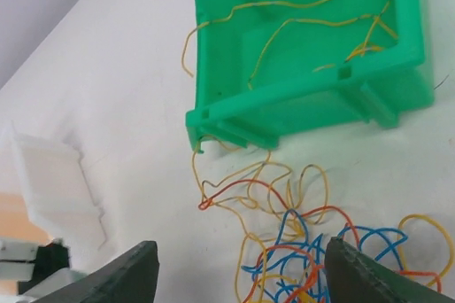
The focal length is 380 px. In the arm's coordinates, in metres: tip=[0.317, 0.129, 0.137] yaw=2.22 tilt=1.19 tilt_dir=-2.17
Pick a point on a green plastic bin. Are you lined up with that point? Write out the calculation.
Green plastic bin: at (375, 86)
Spot straight below the gripper: (355, 258)
Error right in the image ~ 0.041 m
Error up in the image ~ 0.081 m
Image right, in the arm's axes = (cos(yaw), sin(yaw)) = (cos(2.22), sin(2.22)) = (-0.605, 0.797)
Image up, in the arm's axes = (-sin(yaw), cos(yaw)) = (-0.797, -0.605)
Move = error right * image right + error up * image up = 0.041 * (-0.605, 0.797) + 0.081 * (-0.797, -0.605) = (-0.089, -0.016) m
New position = tip + move = (0.317, 0.129) + (-0.089, -0.016) = (0.228, 0.113) m
Length of the move = sqrt((-0.089)**2 + (-0.016)**2) = 0.090 m
Lined up (within 0.02 m)? 0.090 >= 0.02, so no
